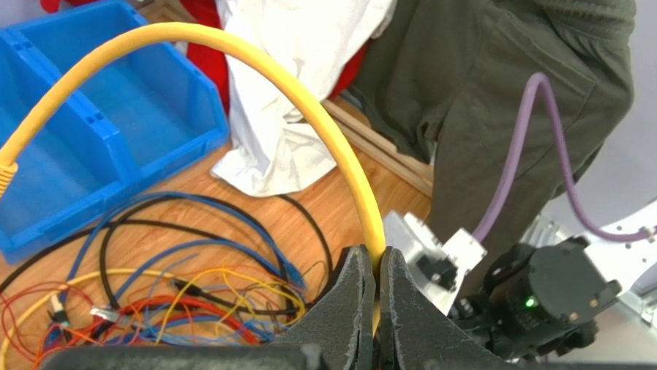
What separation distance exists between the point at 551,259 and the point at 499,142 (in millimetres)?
284

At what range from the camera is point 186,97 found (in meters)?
0.71

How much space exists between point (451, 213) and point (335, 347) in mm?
604

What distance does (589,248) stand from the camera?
38.6 centimetres

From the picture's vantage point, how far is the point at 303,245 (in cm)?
69.1

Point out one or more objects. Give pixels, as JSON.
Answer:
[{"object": "thick yellow cable", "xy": [235, 53]}]

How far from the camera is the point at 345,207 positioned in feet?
2.46

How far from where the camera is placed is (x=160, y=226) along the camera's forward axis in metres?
0.65

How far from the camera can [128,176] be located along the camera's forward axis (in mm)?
609

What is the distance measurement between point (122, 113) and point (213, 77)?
14.1cm

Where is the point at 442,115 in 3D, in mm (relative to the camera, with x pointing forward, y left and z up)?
(680, -167, 101)

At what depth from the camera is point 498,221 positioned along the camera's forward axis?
56.2 cm

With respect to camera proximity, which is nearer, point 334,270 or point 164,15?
point 334,270

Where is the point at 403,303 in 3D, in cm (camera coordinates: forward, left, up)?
(9.5, -1.5, -2.4)

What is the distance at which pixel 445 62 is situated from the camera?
673 mm

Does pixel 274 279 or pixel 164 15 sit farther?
pixel 164 15

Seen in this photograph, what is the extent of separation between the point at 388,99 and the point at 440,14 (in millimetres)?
199

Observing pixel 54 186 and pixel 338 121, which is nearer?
pixel 54 186
